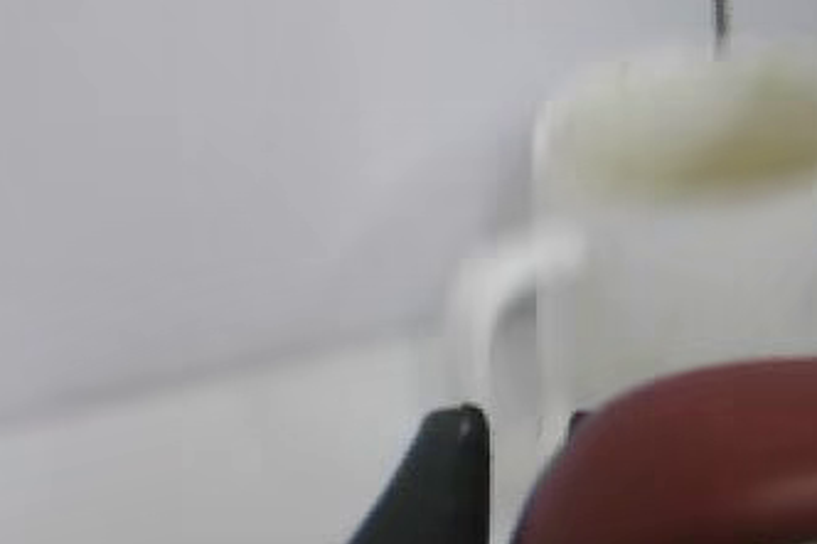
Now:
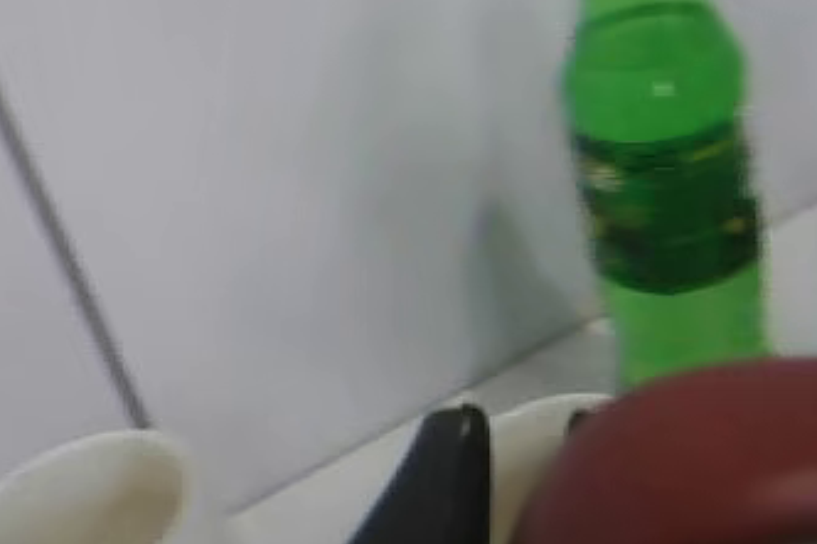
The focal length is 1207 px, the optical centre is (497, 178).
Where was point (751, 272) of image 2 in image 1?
out of view
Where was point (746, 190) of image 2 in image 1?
out of view
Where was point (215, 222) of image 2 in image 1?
out of view
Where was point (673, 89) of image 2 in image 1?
out of view
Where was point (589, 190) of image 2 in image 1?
out of view
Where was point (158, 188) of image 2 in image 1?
out of view
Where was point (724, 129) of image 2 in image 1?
out of view
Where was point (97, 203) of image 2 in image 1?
out of view
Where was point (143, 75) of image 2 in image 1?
out of view
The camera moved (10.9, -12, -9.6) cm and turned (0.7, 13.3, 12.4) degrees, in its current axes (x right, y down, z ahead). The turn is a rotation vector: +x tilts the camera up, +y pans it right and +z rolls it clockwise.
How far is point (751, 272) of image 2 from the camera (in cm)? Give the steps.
Same point in image 1: out of view, so can't triangulate
Depth ≈ 41.6 cm
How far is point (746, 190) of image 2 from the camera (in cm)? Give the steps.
Same point in image 1: out of view, so can't triangulate
Depth ≈ 40.1 cm
